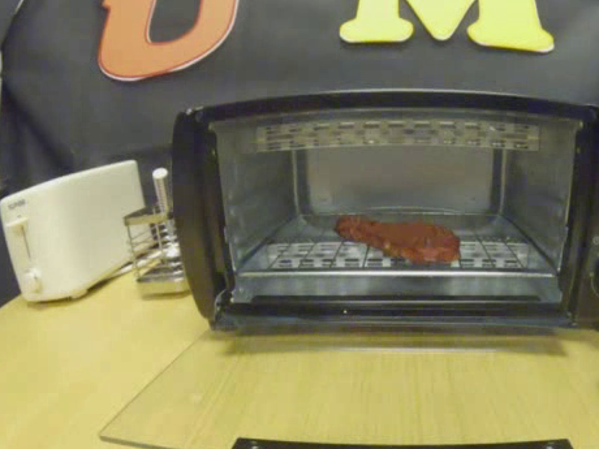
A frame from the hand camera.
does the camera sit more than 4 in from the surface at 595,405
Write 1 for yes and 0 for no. 1
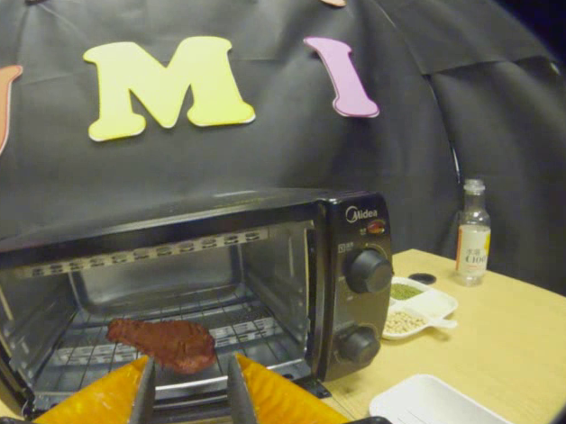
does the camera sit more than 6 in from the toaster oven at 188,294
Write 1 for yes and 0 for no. 1
